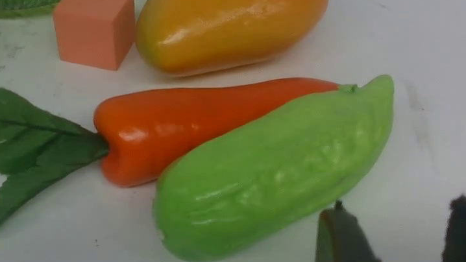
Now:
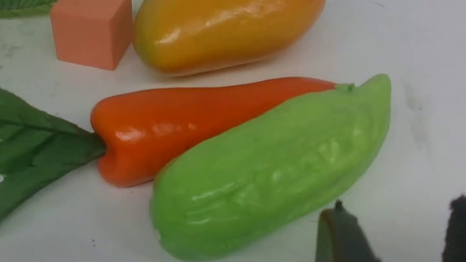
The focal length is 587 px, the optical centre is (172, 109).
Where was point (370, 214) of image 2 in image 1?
[372, 214]
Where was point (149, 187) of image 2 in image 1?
[152, 187]
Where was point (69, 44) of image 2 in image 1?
[72, 44]
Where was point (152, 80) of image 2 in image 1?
[155, 81]
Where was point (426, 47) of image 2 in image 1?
[428, 47]
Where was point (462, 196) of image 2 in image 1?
[462, 197]
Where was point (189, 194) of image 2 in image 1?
[193, 195]
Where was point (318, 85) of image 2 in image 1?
[321, 85]
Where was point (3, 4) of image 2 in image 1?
[6, 5]
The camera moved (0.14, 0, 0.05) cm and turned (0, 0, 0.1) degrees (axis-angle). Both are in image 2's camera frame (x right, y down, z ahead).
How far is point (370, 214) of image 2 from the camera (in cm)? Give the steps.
In image 1: (372, 214)
Lens distortion: small
Without the rotation = (372, 214) rotated by (0, 0, -0.1) degrees = (372, 214)
Shift in x = 372 - 370 = 2 px, too small to triangulate
Estimated depth ~ 26.6 cm
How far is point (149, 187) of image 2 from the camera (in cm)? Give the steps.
In image 1: (152, 187)
Lens distortion: small
Without the rotation = (152, 187) rotated by (0, 0, -0.1) degrees = (152, 187)
Shift in x = 152 - 149 = 3 px, too small to triangulate
Estimated depth ~ 27.5 cm
